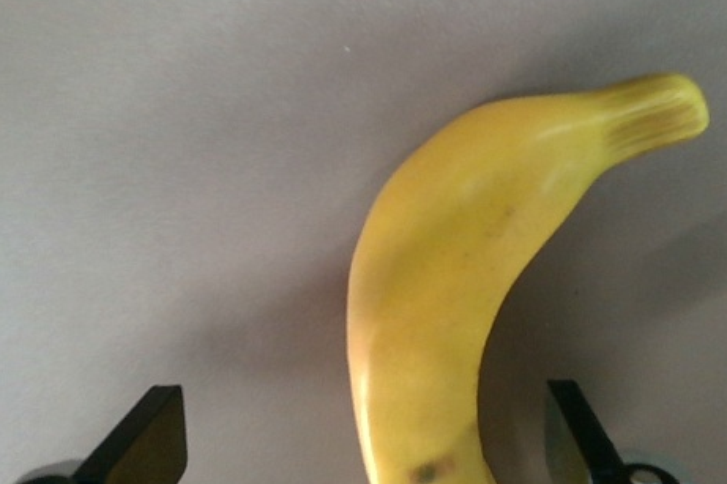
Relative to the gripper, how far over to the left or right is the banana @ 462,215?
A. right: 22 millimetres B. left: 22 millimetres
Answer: A
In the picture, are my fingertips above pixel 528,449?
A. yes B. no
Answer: A
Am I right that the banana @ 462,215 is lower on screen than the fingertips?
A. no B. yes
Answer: A
